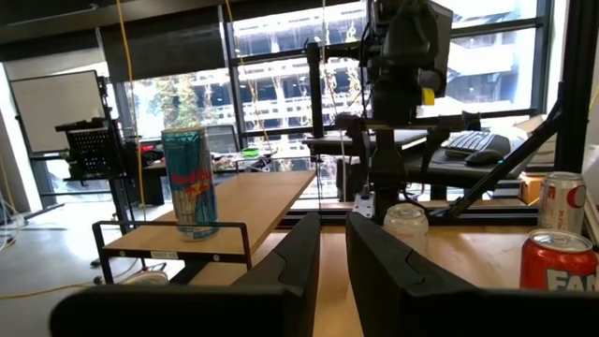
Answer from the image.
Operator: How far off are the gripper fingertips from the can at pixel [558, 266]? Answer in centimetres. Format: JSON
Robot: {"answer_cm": 34.3}
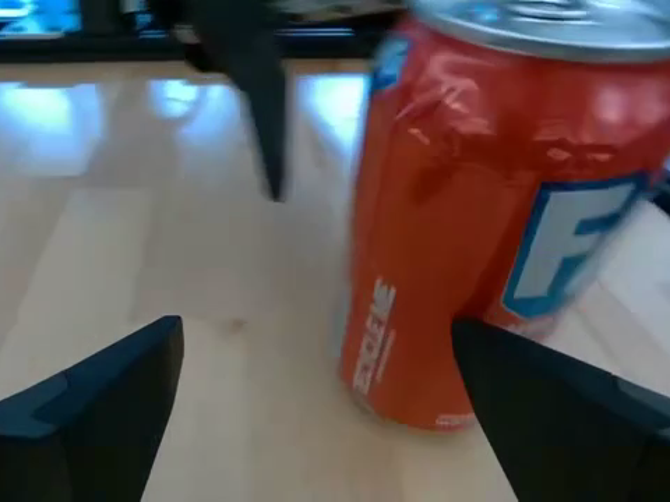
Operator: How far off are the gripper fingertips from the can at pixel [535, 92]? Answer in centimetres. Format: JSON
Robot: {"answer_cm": 6.7}
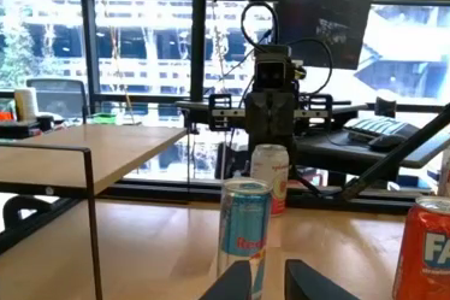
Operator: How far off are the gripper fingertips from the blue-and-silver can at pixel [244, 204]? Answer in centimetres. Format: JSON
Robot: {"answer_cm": 27.0}
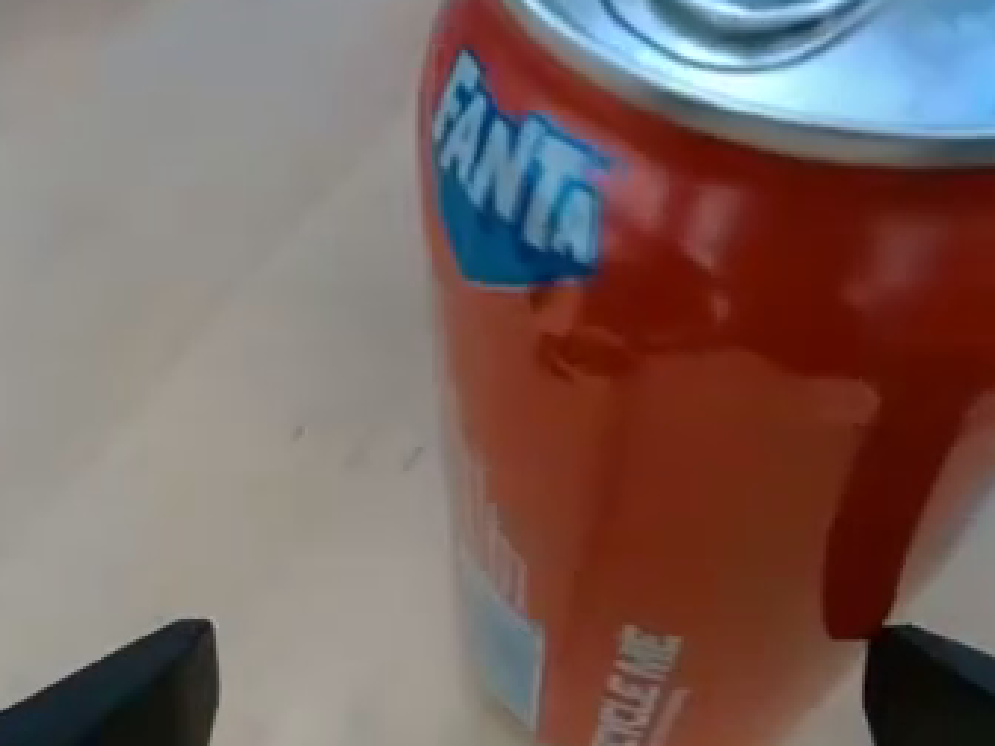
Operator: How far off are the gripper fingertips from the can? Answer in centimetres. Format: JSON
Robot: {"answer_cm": 6.3}
